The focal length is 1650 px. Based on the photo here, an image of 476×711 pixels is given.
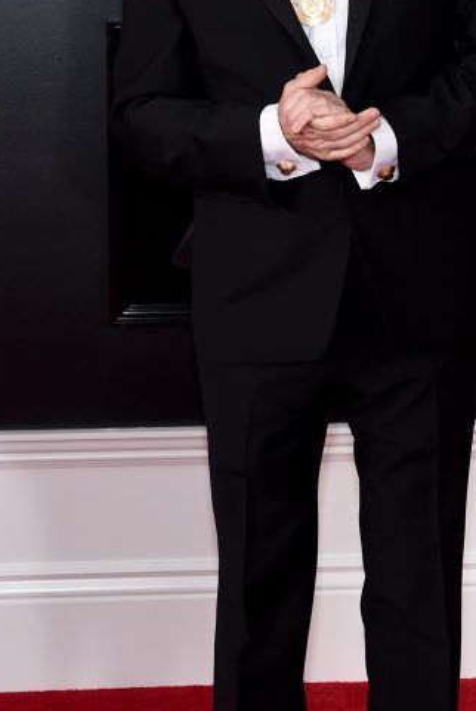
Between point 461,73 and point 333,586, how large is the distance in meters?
1.56

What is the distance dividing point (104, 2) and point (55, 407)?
892 mm

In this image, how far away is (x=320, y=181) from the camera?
8.27 feet

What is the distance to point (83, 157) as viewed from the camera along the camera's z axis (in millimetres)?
3560

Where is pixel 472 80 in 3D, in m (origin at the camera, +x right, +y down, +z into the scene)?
(0.36, -0.42, 2.50)

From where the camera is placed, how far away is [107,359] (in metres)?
3.66

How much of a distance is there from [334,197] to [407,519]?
53cm

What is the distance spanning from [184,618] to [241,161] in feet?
5.09

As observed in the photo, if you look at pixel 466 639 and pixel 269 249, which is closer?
pixel 269 249

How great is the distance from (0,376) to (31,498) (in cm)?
28

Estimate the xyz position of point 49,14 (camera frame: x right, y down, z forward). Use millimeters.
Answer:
(-401, -727, 3499)

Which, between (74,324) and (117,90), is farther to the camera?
(74,324)

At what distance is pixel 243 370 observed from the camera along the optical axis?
2570 millimetres

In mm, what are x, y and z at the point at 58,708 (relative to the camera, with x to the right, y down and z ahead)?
(-391, 770, 3648)

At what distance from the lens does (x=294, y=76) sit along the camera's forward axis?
8.26 feet

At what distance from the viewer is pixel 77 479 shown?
3701 millimetres

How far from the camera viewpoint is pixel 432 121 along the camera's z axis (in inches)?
96.6

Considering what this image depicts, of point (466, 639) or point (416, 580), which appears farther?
point (466, 639)

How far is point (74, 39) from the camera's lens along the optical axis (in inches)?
138

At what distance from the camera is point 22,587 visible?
372cm

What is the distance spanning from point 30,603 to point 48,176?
95 cm
